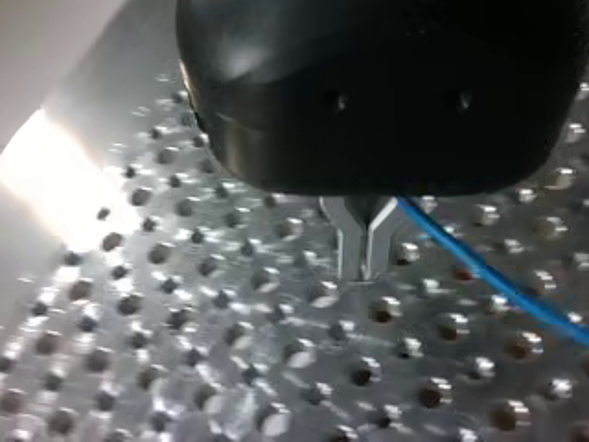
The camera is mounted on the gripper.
Ranking pixel column 549, row 383 and pixel column 0, row 151 by distance from the camera, which comes out farther? Answer: Pixel column 0, row 151.
For this image, determine the depth of pixel column 76, row 164. Answer: 0.230 meters.
Guess how far pixel column 508, row 207 is from the lens. Answer: 0.178 meters.
I'm trying to figure out if pixel column 8, row 407 or pixel column 19, row 179 is closer to the camera. Which? Answer: Pixel column 8, row 407.
How far does pixel column 508, row 207 sit from pixel column 76, row 164? Answer: 0.165 meters.
Give me the range from the camera to pixel column 30, row 280. Answer: 0.202 meters.
